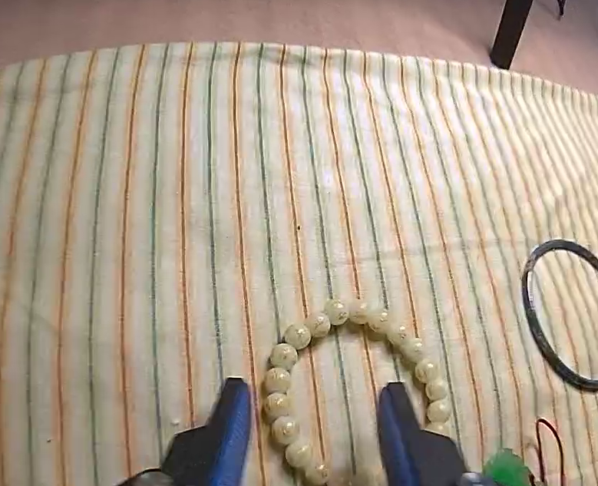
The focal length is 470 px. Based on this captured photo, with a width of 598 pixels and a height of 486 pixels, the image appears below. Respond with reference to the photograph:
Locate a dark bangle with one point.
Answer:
[576,311]

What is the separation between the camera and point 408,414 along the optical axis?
10.2cm

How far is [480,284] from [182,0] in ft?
0.595

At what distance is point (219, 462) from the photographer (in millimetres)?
84

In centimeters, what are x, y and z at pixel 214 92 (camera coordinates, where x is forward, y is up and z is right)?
(17.3, 5.8, -3.2)

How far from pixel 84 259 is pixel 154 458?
0.061m

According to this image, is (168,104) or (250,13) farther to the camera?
(250,13)

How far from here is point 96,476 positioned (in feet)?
0.348

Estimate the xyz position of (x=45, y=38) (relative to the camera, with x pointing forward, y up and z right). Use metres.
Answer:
(0.166, 0.088, -0.107)

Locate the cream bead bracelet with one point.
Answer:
(355, 400)

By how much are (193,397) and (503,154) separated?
171mm

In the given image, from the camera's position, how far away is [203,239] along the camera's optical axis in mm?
146

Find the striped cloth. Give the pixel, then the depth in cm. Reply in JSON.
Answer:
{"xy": [1, 264], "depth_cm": 12.3}

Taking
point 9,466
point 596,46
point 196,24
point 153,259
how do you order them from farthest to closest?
point 596,46 > point 196,24 > point 153,259 > point 9,466

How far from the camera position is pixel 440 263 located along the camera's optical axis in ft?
0.546

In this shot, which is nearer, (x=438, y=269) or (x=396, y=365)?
(x=396, y=365)

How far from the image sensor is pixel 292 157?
0.169m

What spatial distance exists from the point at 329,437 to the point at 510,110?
0.618ft

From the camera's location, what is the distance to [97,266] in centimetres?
13.2

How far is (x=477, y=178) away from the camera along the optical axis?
0.192 metres
